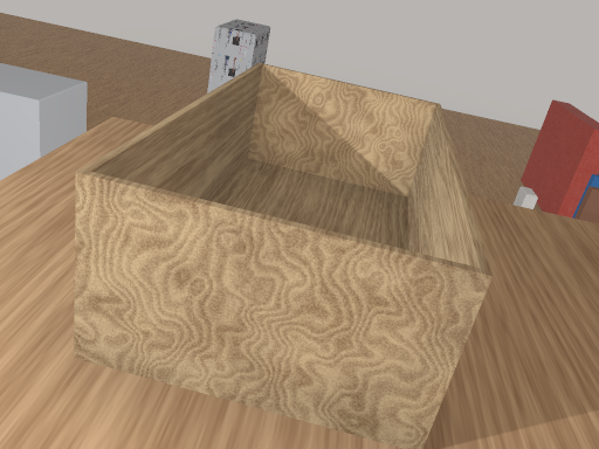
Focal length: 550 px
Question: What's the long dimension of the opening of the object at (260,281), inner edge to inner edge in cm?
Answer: 27.1 cm

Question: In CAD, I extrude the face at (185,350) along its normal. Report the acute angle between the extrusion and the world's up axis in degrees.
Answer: 90 degrees

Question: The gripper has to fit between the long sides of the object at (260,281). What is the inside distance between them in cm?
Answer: 14.1 cm

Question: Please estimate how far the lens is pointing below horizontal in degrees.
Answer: 26 degrees

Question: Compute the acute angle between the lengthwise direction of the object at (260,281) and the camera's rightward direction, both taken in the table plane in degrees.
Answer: 80 degrees

